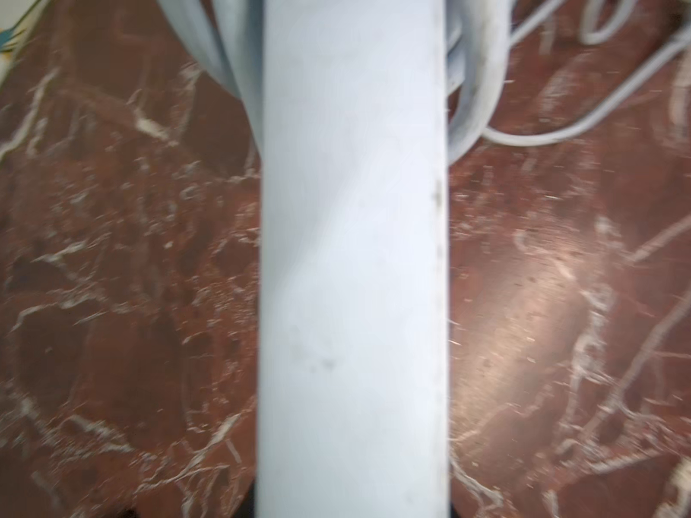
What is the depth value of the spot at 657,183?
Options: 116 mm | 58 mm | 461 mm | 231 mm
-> 231 mm
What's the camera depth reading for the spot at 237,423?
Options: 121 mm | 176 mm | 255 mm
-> 255 mm
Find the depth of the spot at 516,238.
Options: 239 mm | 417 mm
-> 239 mm
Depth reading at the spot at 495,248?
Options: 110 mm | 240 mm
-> 240 mm
